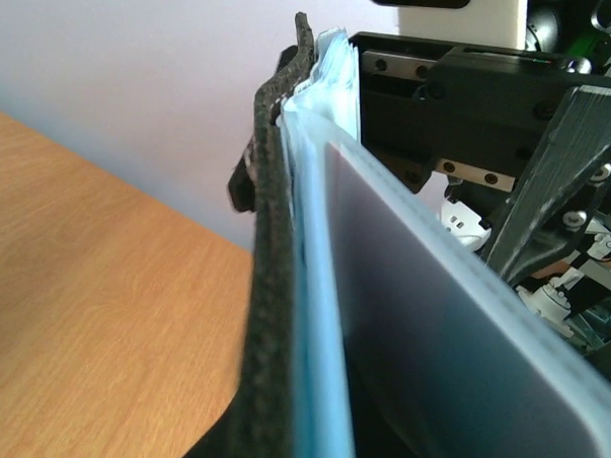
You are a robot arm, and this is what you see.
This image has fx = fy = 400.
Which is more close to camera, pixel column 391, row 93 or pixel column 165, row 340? pixel column 391, row 93
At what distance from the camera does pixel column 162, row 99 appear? 677 mm
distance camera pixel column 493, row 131 157 mm
